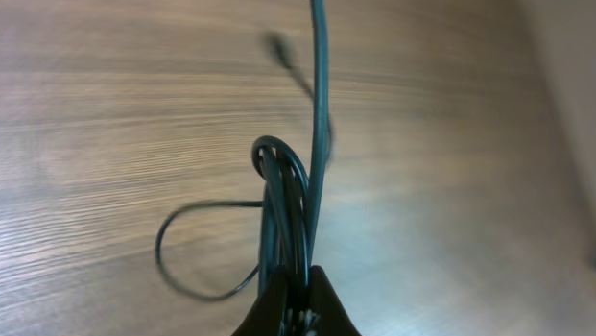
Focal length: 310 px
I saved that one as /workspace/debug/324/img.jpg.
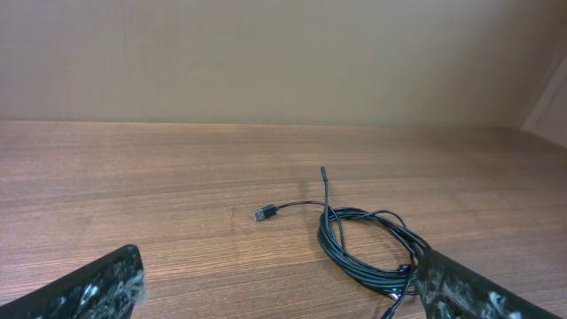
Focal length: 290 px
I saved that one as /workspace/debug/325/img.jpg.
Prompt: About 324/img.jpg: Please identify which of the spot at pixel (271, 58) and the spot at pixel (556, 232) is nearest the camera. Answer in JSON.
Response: {"answer": "spot at pixel (271, 58)"}

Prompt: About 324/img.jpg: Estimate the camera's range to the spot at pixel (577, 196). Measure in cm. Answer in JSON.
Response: {"answer_cm": 62.3}

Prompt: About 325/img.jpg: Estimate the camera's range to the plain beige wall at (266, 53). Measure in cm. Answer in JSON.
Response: {"answer_cm": 57.9}

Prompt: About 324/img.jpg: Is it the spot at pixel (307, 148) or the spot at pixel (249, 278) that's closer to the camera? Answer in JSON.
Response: {"answer": "spot at pixel (249, 278)"}

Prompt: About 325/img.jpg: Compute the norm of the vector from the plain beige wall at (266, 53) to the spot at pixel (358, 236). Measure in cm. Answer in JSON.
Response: {"answer_cm": 39.9}

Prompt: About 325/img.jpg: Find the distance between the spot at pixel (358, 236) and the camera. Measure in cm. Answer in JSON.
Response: {"answer_cm": 36.9}

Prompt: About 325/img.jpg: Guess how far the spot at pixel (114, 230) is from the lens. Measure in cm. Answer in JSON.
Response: {"answer_cm": 32.1}

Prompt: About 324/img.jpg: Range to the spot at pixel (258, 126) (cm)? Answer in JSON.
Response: {"answer_cm": 31.6}

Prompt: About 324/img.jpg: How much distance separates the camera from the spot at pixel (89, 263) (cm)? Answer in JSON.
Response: {"answer_cm": 22.6}

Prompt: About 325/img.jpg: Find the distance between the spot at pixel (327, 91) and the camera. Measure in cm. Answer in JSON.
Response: {"answer_cm": 66.1}

